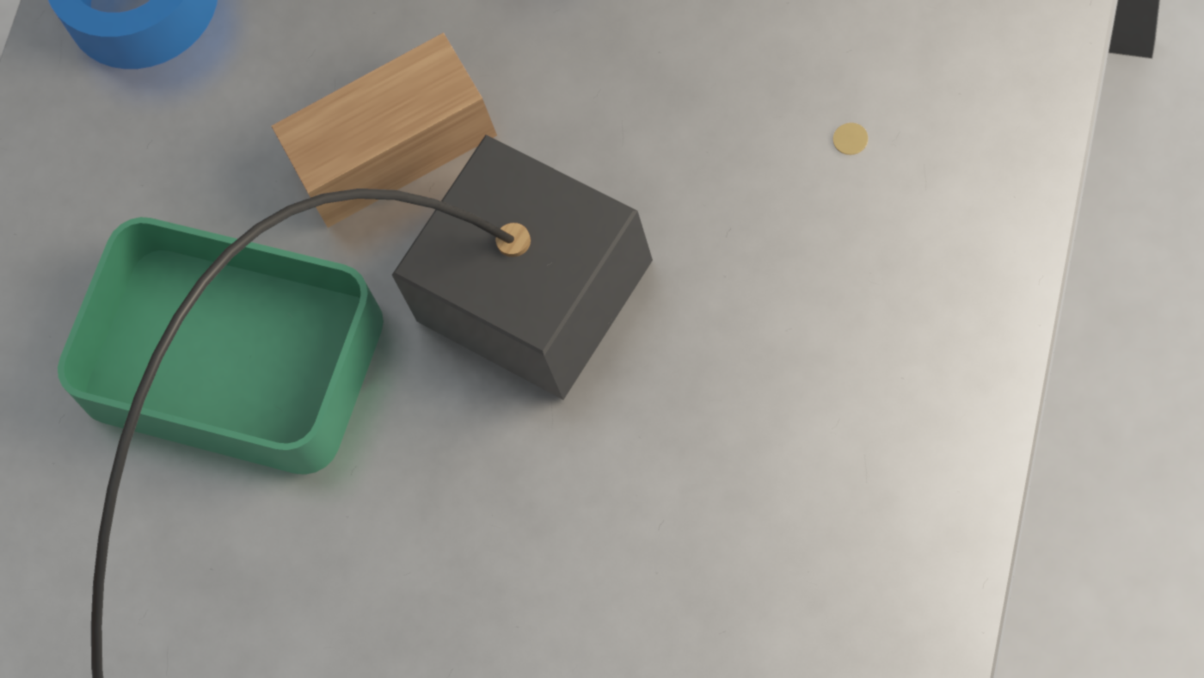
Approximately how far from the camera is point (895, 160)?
68.55 inches

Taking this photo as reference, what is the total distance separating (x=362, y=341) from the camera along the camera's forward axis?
171.5 cm

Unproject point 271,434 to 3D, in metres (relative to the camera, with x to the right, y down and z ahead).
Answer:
(-0.220, 0.064, 1.727)

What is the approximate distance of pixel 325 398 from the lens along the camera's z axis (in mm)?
1682

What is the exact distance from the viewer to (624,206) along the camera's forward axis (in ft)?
5.464

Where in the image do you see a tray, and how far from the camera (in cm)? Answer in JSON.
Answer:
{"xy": [232, 352], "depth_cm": 175.4}

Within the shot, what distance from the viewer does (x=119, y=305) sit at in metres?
1.779

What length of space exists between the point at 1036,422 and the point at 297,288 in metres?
0.504

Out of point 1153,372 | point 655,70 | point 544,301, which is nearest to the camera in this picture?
point 544,301

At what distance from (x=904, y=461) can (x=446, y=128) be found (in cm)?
38.1

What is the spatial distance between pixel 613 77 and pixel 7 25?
1.162 m

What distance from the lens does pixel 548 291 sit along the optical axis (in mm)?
1650

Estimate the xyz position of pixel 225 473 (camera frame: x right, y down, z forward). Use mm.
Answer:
(-250, 89, 1724)

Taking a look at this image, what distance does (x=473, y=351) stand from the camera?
172.9 cm

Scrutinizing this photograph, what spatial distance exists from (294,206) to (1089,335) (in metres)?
1.172

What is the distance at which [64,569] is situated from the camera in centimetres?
171.5

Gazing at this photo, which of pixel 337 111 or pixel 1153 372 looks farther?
pixel 1153 372

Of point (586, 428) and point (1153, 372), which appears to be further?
point (1153, 372)
